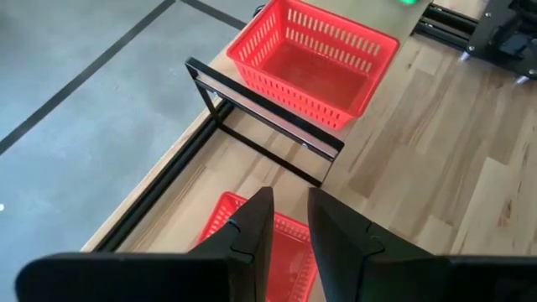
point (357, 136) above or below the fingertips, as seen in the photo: Above.
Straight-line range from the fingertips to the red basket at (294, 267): 30.7 cm.
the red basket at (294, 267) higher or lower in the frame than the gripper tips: Lower.
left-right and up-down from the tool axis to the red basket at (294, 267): Right: 2.2 cm and down: 22.5 cm.
